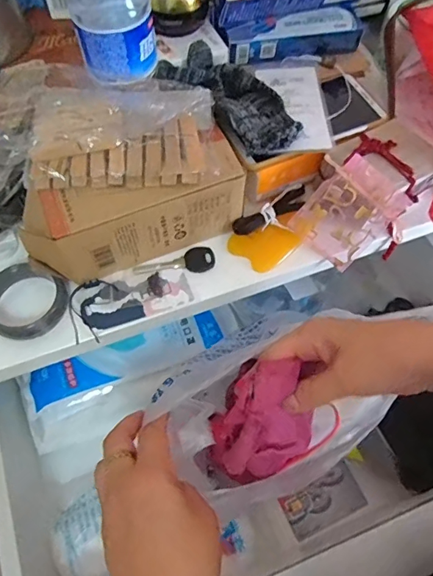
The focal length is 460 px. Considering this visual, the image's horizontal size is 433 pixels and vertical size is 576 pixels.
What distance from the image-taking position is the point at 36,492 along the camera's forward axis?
483 mm

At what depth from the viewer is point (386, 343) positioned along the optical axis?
314 mm

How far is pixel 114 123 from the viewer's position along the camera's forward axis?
0.378m

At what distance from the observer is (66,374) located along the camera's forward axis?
469 millimetres

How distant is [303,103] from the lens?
0.441 m

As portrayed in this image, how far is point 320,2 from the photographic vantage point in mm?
466

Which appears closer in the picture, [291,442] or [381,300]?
[291,442]

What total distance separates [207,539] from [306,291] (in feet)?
1.144

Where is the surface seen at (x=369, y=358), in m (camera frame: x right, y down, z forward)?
(0.104, 0.048, 0.314)

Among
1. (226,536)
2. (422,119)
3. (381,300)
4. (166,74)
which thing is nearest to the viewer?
(166,74)

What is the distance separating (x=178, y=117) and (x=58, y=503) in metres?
0.407

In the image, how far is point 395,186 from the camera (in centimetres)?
40.7

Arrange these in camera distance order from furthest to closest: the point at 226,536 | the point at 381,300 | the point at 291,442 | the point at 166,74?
the point at 381,300 > the point at 226,536 > the point at 166,74 > the point at 291,442

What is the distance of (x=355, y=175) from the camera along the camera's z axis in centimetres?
40.5

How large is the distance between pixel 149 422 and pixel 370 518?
0.957ft

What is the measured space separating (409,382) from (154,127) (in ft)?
0.906

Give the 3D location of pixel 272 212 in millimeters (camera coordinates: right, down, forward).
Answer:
(54, -73, 441)

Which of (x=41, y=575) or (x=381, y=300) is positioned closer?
(x=41, y=575)

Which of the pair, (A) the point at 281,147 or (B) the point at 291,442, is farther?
(A) the point at 281,147

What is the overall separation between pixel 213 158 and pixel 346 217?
142mm

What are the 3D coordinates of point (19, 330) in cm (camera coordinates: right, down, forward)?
(-16.6, 3.6, 39.0)

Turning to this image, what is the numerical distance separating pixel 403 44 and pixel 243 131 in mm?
263

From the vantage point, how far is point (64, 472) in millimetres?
489
